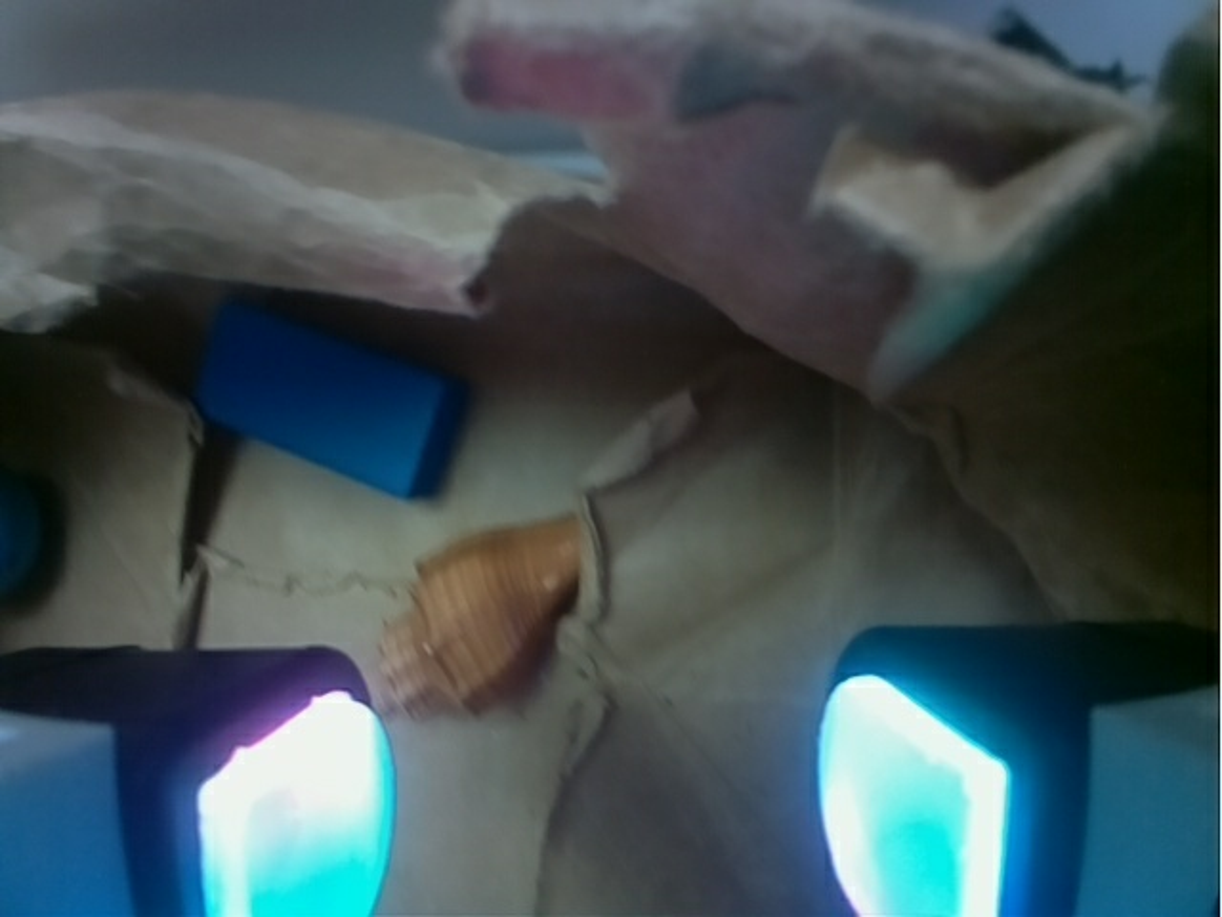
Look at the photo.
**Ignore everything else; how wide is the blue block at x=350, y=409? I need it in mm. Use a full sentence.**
The blue block at x=350, y=409 is roughly 28mm across.

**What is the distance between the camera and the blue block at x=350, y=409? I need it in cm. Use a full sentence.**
Measured from the camera, the blue block at x=350, y=409 is 14.4cm away.

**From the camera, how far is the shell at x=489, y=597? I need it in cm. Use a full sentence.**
The distance from the camera to the shell at x=489, y=597 is 12.8cm.

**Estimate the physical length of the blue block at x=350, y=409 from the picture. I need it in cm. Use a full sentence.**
In the real world, the longest dimension of the blue block at x=350, y=409 is about 6.4cm.

